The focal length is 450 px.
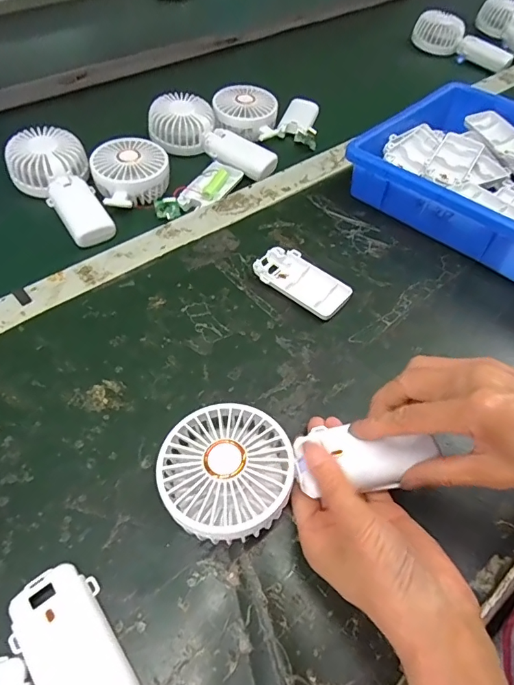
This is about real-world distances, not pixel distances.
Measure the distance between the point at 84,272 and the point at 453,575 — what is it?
397 millimetres

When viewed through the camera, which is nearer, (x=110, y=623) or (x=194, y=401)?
(x=110, y=623)

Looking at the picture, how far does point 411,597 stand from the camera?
0.219 m

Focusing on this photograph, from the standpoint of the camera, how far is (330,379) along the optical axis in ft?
1.242

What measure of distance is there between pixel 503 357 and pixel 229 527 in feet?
0.966

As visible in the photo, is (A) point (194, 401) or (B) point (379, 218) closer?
(A) point (194, 401)

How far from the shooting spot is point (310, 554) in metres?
0.268

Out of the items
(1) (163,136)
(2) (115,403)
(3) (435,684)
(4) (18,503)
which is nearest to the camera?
(3) (435,684)

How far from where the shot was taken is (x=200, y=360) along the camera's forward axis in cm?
38.6

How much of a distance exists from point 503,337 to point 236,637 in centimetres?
33.6

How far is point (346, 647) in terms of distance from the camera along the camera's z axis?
266mm

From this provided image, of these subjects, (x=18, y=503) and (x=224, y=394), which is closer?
(x=18, y=503)

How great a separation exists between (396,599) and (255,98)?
2.062 feet

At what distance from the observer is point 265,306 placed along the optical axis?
42.8 centimetres

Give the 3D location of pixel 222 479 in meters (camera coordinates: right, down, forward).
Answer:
(-0.021, 0.085, 0.276)

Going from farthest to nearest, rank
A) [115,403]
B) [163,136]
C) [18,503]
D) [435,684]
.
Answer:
[163,136], [115,403], [18,503], [435,684]

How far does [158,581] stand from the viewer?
28.3 cm

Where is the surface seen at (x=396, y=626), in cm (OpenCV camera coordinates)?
(6.9, 14.1, 22.1)

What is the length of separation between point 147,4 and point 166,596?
4.056 feet

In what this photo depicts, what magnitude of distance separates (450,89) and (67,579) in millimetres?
688

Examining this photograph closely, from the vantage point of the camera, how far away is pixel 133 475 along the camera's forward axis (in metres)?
0.323

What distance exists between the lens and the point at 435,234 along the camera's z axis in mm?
490

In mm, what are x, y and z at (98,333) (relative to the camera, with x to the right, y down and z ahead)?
(-141, -8, 399)
